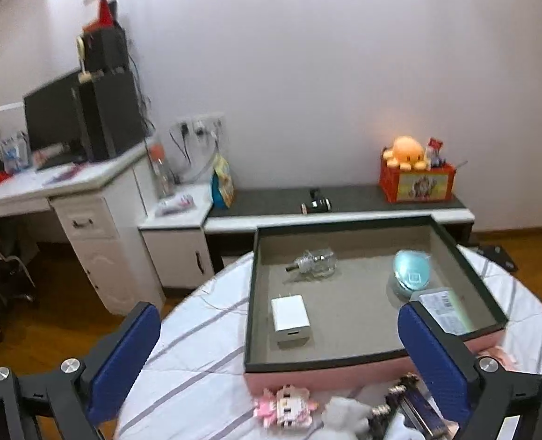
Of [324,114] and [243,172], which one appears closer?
[324,114]

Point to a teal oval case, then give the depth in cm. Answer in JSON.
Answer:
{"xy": [411, 270], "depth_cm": 33.5}

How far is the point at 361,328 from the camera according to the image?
1.012 feet

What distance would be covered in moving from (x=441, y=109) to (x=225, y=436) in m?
1.48

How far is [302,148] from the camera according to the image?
1.32 m

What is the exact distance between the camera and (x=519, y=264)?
1228 mm

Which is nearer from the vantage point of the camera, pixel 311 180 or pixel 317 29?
pixel 317 29

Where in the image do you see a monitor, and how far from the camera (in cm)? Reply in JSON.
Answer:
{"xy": [54, 123], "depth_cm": 113.1}

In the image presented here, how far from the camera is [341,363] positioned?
0.737 ft

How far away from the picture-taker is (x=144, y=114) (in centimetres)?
127.9

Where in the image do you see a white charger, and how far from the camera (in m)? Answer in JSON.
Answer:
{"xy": [290, 317], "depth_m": 0.308}

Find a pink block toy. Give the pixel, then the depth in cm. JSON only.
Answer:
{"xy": [286, 403], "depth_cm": 22.1}

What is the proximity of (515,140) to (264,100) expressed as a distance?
1.42 metres

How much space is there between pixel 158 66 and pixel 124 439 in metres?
1.40

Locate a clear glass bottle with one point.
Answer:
(314,261)

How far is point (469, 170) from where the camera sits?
1287 mm

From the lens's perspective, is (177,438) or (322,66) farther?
(322,66)

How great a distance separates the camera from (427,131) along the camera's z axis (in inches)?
48.00

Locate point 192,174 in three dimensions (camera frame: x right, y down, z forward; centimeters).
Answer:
(-39.5, -23.0, 140.9)

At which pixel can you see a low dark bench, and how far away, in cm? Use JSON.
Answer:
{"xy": [339, 202], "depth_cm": 123.8}

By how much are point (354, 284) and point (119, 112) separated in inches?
45.74

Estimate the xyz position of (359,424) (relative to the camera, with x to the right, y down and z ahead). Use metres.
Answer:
(0.069, 0.163, 0.179)

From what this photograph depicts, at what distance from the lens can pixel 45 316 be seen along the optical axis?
1.23 meters
